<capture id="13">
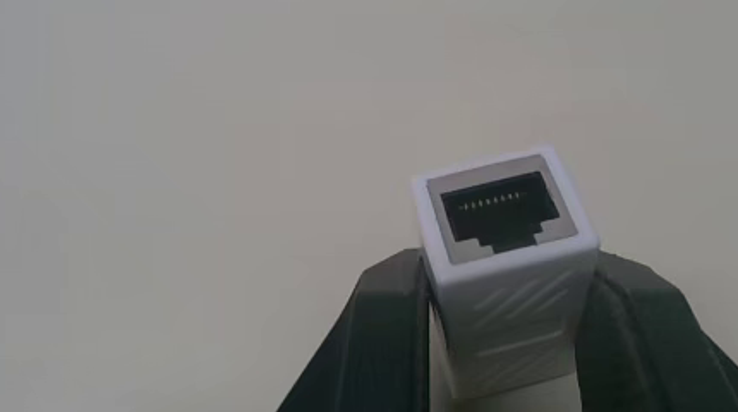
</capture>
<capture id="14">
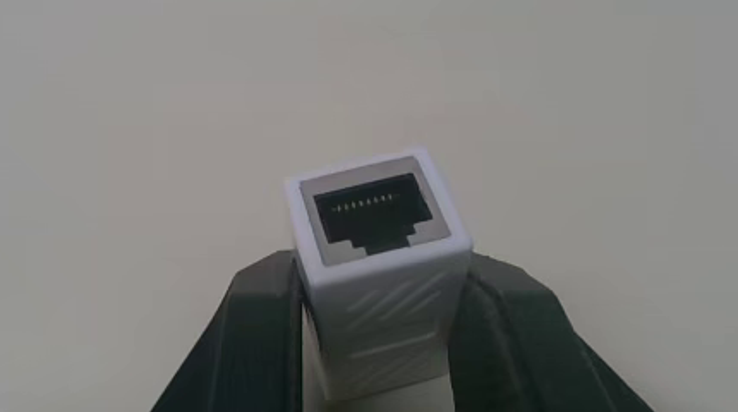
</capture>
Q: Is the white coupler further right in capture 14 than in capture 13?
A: No.
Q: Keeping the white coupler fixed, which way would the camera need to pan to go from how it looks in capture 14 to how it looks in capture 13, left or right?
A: Left.
